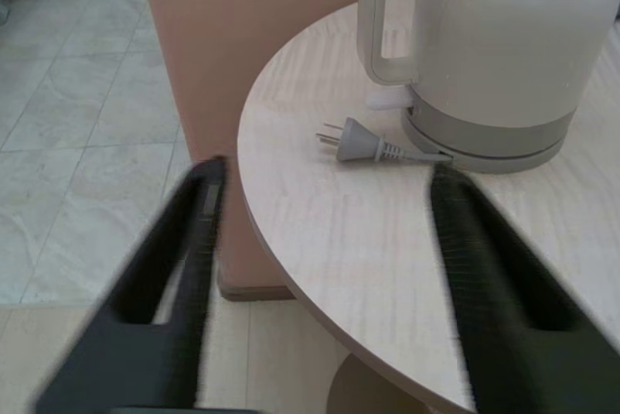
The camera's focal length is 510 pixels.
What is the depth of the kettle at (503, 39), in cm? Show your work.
Actual size ≈ 17.7 cm
Edges: (358, 5), (595, 61)
Size in pixels = √((595 − 358)² + (61 − 5)²) = 244 px
Distance from the camera = focal length × actual size / size in pixels = 510 × 17.7 / 244 = 37.0 cm
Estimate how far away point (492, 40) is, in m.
0.348
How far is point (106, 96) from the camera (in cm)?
185.5
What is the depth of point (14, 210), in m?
1.486
